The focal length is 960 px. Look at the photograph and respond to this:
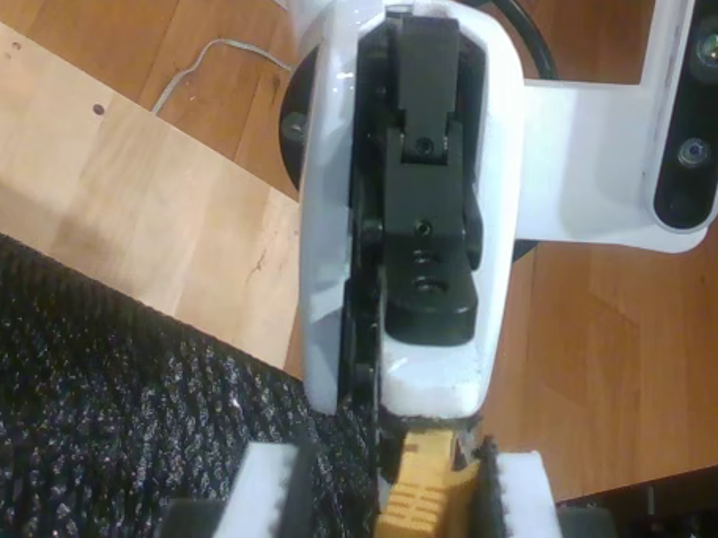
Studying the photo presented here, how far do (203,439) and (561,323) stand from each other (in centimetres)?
202.7

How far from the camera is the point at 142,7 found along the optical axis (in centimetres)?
195.8

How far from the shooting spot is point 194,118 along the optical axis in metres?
1.953

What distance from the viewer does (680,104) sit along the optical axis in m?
0.262

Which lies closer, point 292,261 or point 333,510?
point 333,510

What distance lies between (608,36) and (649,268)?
86.8 cm

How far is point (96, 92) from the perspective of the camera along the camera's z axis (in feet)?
2.263

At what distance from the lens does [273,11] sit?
2.218 m

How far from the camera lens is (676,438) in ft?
8.639

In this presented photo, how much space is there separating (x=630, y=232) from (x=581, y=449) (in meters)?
2.150

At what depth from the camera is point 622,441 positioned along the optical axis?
2.461m

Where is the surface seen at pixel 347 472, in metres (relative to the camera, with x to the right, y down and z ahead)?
(-0.007, 0.121, 0.572)

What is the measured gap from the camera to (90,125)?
0.675 metres

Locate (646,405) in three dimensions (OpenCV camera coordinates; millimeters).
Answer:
(781, 370, 2589)

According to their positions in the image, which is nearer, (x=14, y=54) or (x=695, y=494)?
(x=695, y=494)

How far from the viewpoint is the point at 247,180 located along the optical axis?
741 mm

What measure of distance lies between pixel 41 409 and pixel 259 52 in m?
1.755

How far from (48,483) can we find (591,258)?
2339 mm

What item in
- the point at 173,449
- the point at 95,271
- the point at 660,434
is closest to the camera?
the point at 173,449

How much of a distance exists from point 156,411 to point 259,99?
165.4cm

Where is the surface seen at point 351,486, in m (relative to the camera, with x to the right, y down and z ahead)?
(-0.004, 0.129, 0.571)

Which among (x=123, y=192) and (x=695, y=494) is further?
(x=123, y=192)

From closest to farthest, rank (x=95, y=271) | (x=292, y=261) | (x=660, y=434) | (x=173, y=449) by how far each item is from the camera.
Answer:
(x=173, y=449), (x=95, y=271), (x=292, y=261), (x=660, y=434)
